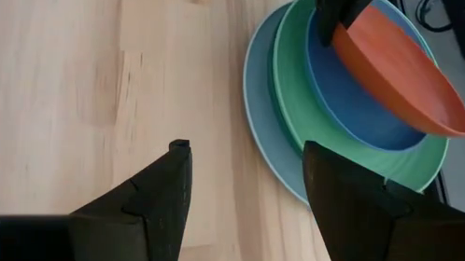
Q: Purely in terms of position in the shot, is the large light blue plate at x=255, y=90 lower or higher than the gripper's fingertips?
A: The large light blue plate at x=255, y=90 is higher in the shot.
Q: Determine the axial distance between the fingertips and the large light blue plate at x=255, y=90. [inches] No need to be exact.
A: 8 inches.
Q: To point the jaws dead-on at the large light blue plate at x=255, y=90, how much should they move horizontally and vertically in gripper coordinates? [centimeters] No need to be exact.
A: Go 2 centimeters to the right and 4 centimeters down.
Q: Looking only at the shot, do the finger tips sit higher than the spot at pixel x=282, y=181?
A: Yes.
